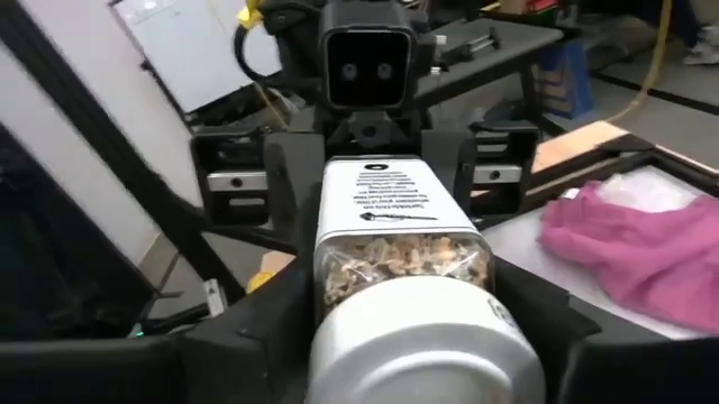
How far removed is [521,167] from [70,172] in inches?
108.57

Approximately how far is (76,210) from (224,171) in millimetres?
2568

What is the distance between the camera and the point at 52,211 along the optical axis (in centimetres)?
202.8

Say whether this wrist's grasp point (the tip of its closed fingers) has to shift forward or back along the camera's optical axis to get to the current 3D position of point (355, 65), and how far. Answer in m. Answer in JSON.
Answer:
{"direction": "forward", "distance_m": 0.073}

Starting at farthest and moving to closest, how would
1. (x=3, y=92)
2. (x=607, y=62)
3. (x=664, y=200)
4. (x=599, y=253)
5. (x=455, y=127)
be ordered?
(x=607, y=62) > (x=3, y=92) > (x=664, y=200) > (x=599, y=253) > (x=455, y=127)

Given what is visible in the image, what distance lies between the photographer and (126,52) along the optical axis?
275.1cm

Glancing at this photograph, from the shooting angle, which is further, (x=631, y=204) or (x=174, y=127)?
(x=174, y=127)

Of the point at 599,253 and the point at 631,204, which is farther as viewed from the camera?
the point at 631,204

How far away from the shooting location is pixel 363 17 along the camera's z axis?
17.3 cm

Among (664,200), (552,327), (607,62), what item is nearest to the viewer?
(552,327)

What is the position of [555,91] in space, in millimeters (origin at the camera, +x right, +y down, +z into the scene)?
(1211, -711, 2290)

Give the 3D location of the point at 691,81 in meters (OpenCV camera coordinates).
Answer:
(1.960, -0.734, 2.162)

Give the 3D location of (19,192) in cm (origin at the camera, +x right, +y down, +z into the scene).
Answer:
(-178.5, -5.9, 187.1)

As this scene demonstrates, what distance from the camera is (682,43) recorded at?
2397 mm

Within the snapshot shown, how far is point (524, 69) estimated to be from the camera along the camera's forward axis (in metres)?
0.899

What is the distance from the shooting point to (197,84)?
2.882m

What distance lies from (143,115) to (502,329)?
3331 millimetres

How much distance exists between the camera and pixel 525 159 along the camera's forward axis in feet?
0.669

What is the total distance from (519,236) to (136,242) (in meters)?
2.851

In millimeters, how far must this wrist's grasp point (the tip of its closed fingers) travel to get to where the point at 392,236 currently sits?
28

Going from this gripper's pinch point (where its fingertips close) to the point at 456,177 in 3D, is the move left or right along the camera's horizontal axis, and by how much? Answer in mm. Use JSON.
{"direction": "right", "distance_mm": 36}

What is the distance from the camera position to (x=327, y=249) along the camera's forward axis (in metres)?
0.083

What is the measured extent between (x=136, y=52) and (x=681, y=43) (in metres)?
3.995

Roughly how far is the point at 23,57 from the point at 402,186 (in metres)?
0.511

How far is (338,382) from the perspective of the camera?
6.1 cm

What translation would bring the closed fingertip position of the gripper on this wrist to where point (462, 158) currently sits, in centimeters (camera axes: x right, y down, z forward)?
(3.8, -4.1, 7.2)

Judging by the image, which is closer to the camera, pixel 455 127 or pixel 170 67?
pixel 455 127
